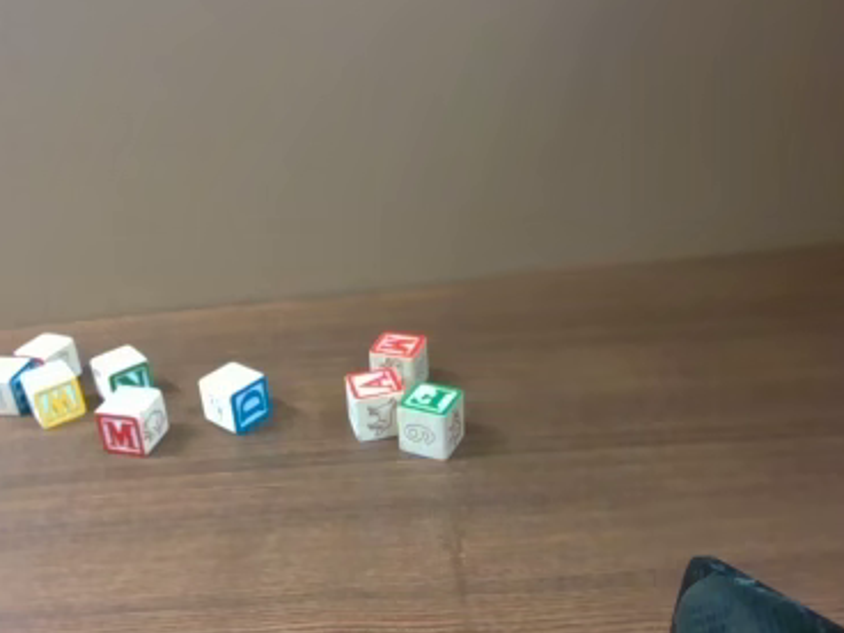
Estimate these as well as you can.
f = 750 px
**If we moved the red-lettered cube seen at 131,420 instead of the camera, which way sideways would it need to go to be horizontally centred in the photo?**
Right

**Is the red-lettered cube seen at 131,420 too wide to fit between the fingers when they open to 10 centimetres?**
Nope

